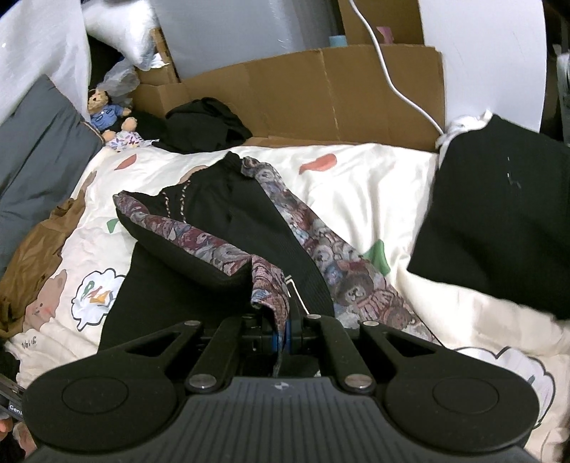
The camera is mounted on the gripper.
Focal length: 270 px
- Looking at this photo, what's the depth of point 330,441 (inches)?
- 1.5 in
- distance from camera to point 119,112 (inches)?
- 31.6 in
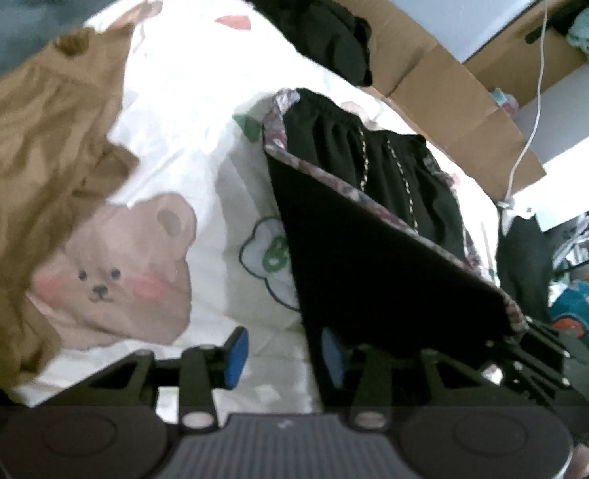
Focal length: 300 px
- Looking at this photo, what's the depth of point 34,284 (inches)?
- 8.5 in
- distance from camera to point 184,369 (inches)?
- 3.1 in
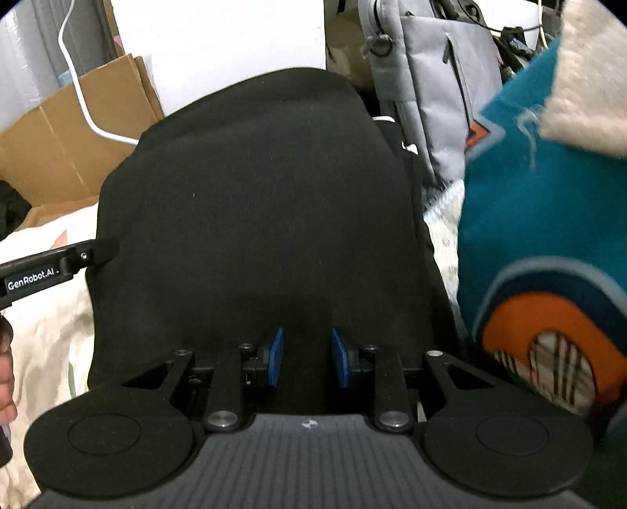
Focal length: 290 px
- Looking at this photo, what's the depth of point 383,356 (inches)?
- 3.6 in
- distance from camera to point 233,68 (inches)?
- 10.3 in
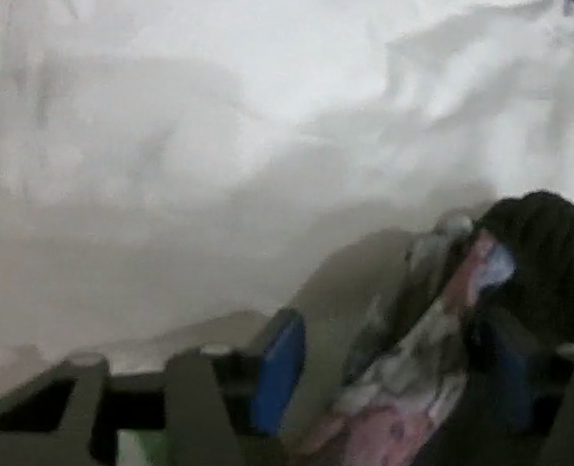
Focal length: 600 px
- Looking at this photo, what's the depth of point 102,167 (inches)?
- 7.2 in
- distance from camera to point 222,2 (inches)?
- 7.8 in
